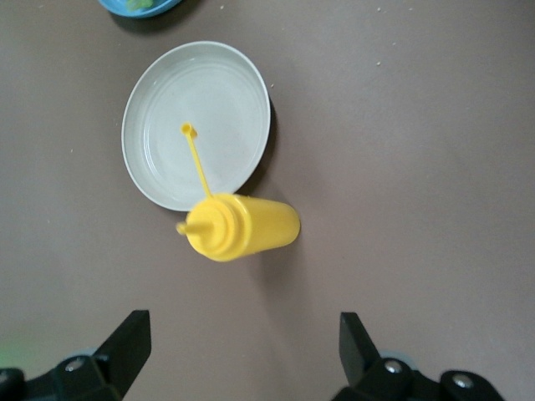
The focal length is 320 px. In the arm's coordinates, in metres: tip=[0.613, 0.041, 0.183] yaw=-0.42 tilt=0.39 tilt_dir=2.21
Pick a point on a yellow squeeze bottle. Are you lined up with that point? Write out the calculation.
Yellow squeeze bottle: at (227, 227)
Going straight down, the gripper lands at: (316, 269)
Gap right in the image ≈ -0.028 m
Gap up in the image ≈ 0.046 m
Image right, in the arm's axes = (cos(yaw), sin(yaw)) = (cos(-0.42), sin(-0.42)) = (0.913, -0.408)
Image up, in the arm's axes = (-sin(yaw), cos(yaw)) = (0.408, 0.913)
Move = gap right × image right + gap up × image up = -0.028 × (0.913, -0.408) + 0.046 × (0.408, 0.913) = (-0.007, 0.053) m
Target = tip + move = (0.613, 0.041) + (-0.007, 0.053) = (0.606, 0.094) m
Distance to move = √((-0.007)² + 0.053²) = 0.053 m
Lined up (within 0.02 m)? 0.053 ≥ 0.02, so no
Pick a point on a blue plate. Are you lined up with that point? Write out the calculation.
Blue plate: at (142, 12)
Going straight down, the gripper lands at: (316, 269)
Gap right in the image ≈ -0.209 m
Gap up in the image ≈ 0.315 m
Image right, in the arm's axes = (cos(yaw), sin(yaw)) = (cos(-0.42), sin(-0.42)) = (0.913, -0.408)
Image up, in the arm's axes = (-sin(yaw), cos(yaw)) = (0.408, 0.913)
Move = gap right × image right + gap up × image up = -0.209 × (0.913, -0.408) + 0.315 × (0.408, 0.913) = (-0.062, 0.373) m
Target = tip + move = (0.613, 0.041) + (-0.062, 0.373) = (0.551, 0.414) m
Distance to move = √((-0.062)² + 0.373²) = 0.378 m
Lined up (within 0.02 m)? 0.378 ≥ 0.02, so no
